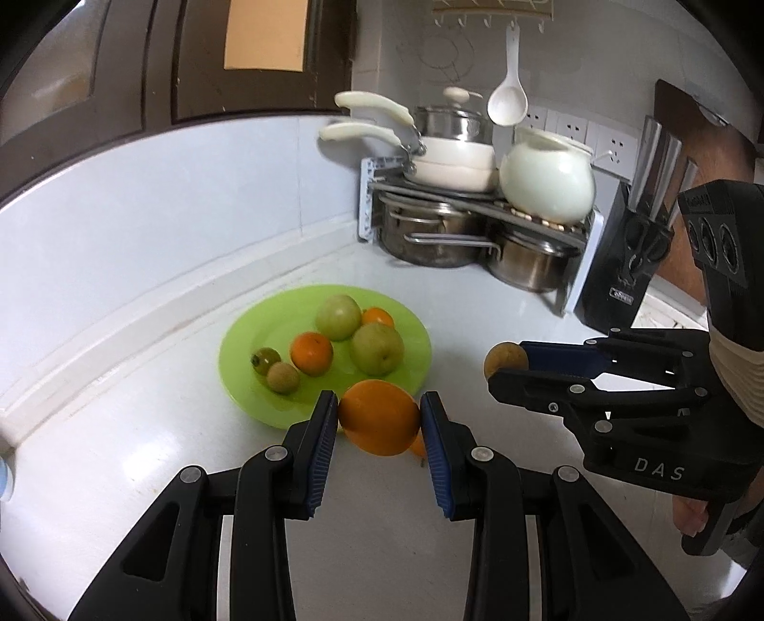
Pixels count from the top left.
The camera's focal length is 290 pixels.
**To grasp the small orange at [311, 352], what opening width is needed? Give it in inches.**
roughly 1.6 in

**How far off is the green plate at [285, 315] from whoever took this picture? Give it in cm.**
About 34.1 cm from the camera.

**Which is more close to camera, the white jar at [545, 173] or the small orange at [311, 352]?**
Going with the small orange.

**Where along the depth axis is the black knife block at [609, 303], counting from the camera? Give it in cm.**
About 33.9 cm.

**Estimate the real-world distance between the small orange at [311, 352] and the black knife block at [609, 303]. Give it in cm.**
That's roughly 41.7 cm.

